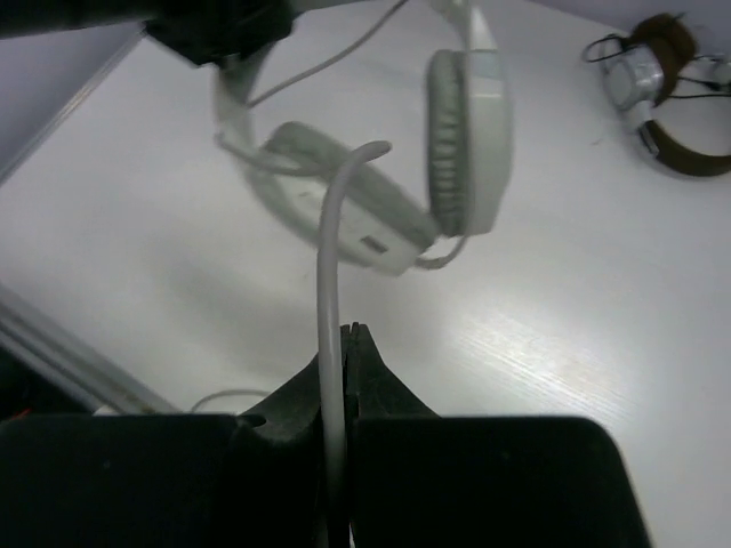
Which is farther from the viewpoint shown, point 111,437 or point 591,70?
point 591,70

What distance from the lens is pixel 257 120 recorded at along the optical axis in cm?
59.1

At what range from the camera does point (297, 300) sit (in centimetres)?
49.7

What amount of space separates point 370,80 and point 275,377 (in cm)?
40.3

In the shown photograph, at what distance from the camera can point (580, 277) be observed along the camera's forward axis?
48.0 centimetres

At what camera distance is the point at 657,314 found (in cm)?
45.9

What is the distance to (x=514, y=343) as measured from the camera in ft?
1.514

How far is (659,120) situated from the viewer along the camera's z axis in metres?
0.538

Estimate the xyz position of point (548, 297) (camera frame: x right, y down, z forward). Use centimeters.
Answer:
(19.1, 2.1, 47.5)

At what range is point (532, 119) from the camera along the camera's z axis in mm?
557

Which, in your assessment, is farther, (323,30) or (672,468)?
(323,30)

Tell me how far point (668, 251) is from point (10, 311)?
0.744 metres

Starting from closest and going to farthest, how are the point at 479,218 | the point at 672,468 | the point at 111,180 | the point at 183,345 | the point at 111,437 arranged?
the point at 111,437, the point at 479,218, the point at 672,468, the point at 183,345, the point at 111,180

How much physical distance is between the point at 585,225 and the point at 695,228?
116 millimetres

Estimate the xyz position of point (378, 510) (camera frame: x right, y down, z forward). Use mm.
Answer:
(1, 16, 30)

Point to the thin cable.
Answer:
[332,252]

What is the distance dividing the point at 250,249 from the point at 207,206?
0.085 meters

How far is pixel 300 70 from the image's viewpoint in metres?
0.617
